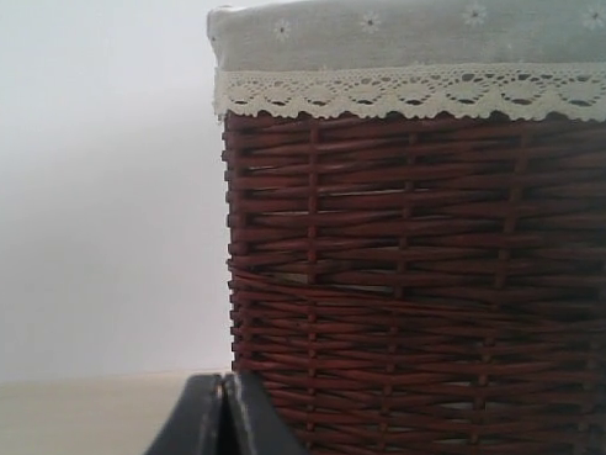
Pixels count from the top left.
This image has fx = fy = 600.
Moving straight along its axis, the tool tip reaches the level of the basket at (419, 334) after 11 centimetres.
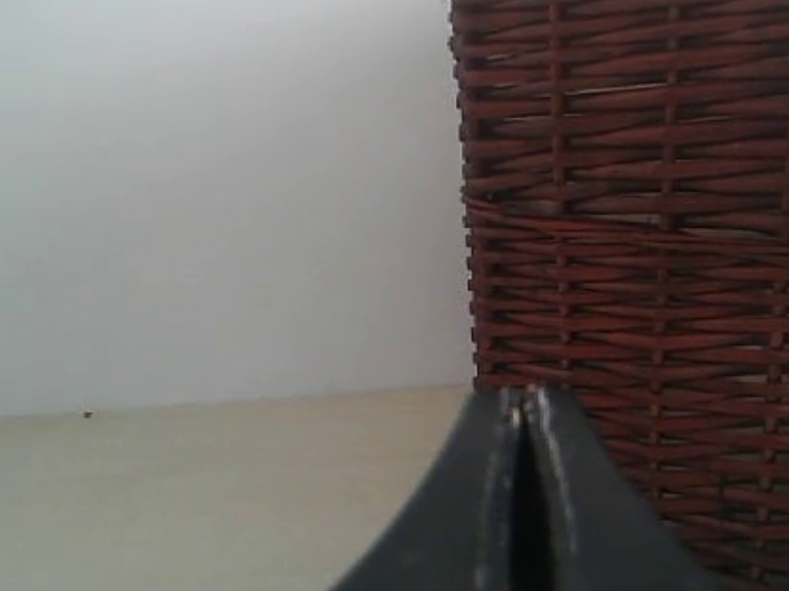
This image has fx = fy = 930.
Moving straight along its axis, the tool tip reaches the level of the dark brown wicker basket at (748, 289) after 23 centimetres.
